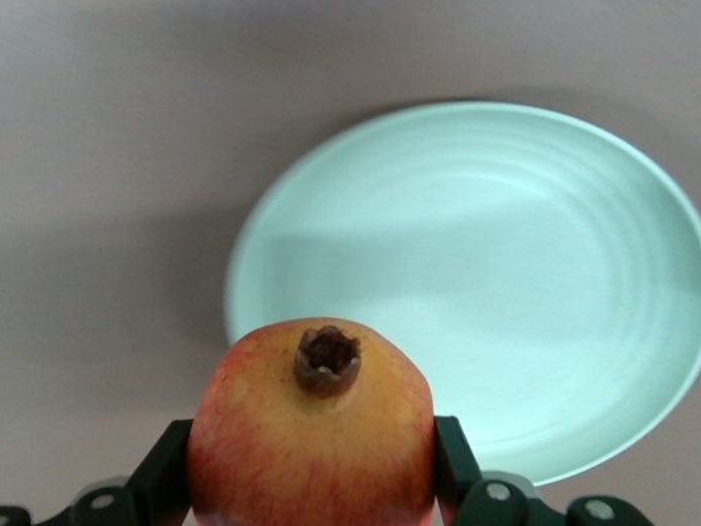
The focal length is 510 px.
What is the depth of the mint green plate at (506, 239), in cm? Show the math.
Actual span ≈ 21.7 cm
Edge pixels: (289, 170), (695, 377)
Span in the image = √((695 − 289)² + (377 − 170)²) = 456 px
Distance = focal length × actual span / span in the image = 510 × 21.7 / 456 = 24.3 cm
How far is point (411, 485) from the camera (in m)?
0.129
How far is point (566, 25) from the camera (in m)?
0.205
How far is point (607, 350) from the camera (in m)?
0.266
